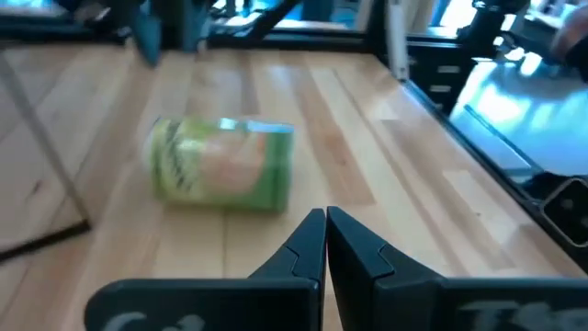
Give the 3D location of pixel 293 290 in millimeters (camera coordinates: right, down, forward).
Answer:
(0, 14, 35)

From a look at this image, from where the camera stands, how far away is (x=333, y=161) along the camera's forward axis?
0.994 feet

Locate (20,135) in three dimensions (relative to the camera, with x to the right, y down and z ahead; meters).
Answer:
(-0.266, -0.032, 0.284)

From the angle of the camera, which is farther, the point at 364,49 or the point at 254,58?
the point at 364,49

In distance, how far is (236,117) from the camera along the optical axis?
34.8 cm

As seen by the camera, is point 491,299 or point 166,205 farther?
point 166,205

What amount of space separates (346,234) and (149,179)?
0.744ft

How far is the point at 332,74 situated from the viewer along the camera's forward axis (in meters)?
0.47

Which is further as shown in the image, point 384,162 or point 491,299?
point 384,162

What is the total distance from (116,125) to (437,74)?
583 millimetres

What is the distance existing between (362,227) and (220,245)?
0.505ft

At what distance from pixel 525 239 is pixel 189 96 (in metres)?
0.38

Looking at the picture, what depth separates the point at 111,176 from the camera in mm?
257

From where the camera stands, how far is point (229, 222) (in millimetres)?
233

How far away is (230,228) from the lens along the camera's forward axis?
0.750 ft

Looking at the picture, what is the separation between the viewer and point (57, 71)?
0.39 metres

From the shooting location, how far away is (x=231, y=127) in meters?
0.22

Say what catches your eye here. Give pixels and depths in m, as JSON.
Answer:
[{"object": "can", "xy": [224, 165], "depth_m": 0.208}]
